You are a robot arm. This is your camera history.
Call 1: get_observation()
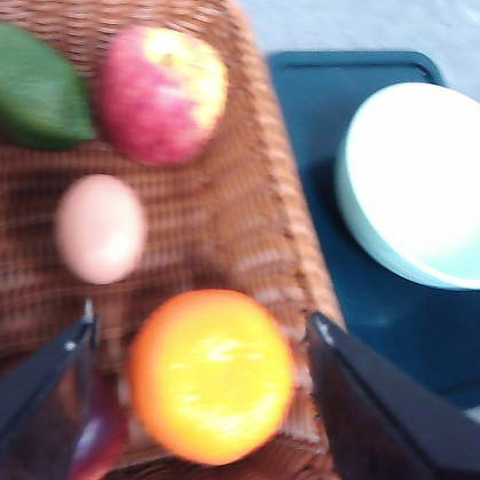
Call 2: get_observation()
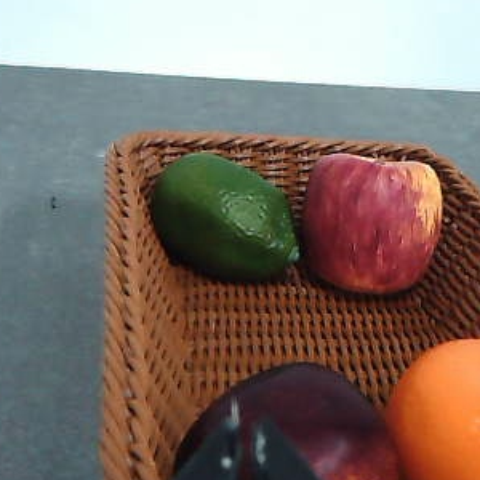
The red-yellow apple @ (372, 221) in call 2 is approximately 6.7 centimeters in width.
